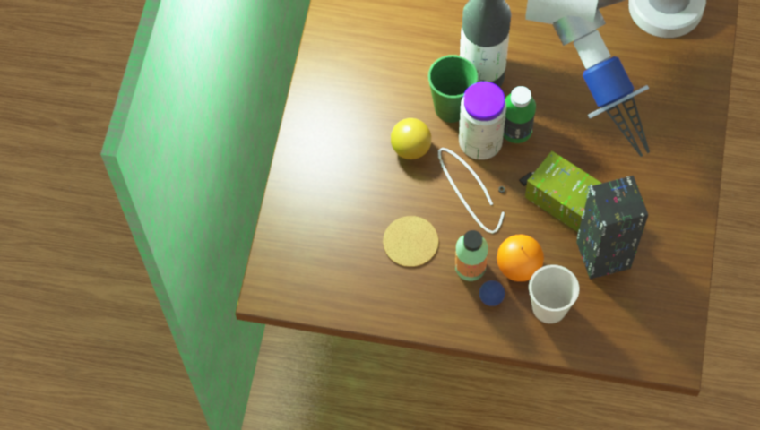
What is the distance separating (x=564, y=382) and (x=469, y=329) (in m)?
0.94

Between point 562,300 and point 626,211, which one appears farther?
point 562,300

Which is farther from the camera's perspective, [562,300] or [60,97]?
[60,97]

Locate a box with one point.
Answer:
(611, 227)

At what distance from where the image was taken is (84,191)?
3.46m

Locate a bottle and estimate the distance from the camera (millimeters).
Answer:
[519,116], 2420 millimeters

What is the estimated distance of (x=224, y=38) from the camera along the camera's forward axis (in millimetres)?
2438

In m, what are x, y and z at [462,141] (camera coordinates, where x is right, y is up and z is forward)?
(0.134, 0.120, 2.458)

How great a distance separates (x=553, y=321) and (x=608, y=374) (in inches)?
4.63

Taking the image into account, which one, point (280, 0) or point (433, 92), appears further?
point (280, 0)

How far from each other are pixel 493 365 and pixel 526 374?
0.07m

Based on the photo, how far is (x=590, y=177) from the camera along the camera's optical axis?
7.869 ft

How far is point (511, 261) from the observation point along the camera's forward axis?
2.34 m

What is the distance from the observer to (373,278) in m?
2.40

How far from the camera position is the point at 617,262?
2357mm

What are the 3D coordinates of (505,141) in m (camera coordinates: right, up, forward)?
(0.207, 0.122, 2.498)

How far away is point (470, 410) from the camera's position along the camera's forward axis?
3.22m

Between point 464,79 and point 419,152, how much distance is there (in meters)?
0.15

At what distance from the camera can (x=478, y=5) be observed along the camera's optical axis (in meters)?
2.34
